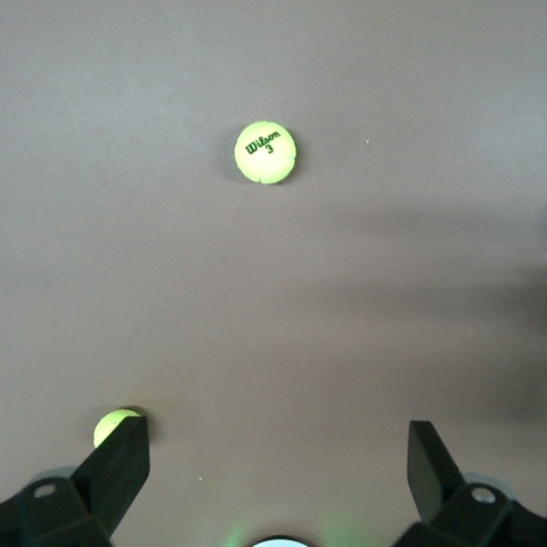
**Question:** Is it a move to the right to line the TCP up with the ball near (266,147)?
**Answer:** No

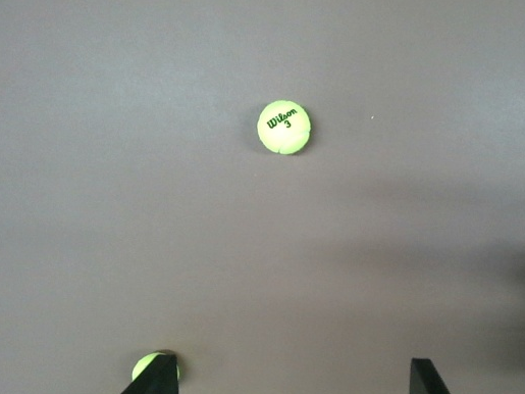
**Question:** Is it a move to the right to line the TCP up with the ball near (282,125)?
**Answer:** No

